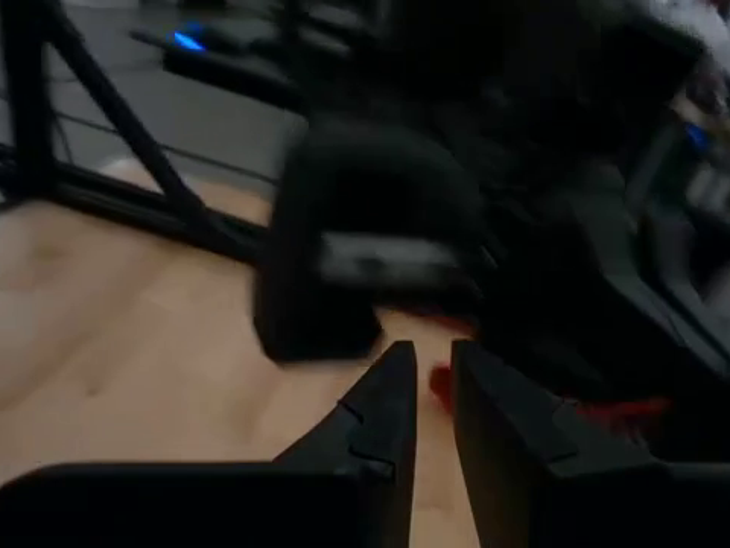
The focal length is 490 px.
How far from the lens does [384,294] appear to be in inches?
4.82

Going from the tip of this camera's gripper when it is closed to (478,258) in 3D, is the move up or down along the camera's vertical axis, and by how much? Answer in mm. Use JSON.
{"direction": "up", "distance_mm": 23}

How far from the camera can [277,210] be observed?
4.35 inches

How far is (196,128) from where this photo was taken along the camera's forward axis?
3036 mm

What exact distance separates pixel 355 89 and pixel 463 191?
0.129 metres

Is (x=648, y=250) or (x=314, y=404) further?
(x=314, y=404)

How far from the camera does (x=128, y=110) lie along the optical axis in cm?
55.6

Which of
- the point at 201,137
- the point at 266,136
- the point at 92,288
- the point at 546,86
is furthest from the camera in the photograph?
the point at 266,136

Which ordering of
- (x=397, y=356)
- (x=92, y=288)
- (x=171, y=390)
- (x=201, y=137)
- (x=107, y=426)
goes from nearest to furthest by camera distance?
(x=397, y=356) → (x=107, y=426) → (x=171, y=390) → (x=92, y=288) → (x=201, y=137)

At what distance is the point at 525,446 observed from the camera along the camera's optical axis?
0.062 meters

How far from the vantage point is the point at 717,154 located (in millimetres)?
3472

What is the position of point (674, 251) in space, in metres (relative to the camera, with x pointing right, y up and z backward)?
(0.089, 0.006, -0.137)

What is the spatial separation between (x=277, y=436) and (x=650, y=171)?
2498 millimetres

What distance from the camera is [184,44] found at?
912 mm

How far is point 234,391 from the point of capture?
43.8 cm

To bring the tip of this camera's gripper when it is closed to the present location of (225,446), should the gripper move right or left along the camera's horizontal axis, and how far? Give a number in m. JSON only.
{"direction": "left", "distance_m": 0.124}

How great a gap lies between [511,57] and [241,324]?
0.420 m

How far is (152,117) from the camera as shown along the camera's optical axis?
3.000 m

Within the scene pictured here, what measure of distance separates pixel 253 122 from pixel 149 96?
67.1cm

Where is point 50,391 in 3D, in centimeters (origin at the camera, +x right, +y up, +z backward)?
(-24.6, -9.3, -39.4)

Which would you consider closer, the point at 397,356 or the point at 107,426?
the point at 397,356

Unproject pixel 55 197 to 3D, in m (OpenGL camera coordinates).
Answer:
(-0.376, 0.093, -0.614)

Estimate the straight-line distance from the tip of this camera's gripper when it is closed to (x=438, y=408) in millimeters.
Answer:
391

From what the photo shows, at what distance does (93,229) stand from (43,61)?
18.4cm

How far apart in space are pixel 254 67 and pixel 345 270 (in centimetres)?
91.7

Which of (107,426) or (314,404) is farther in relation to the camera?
(314,404)

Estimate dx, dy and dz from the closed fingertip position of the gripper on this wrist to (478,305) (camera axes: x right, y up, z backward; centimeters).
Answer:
(1.7, 1.0, -3.2)
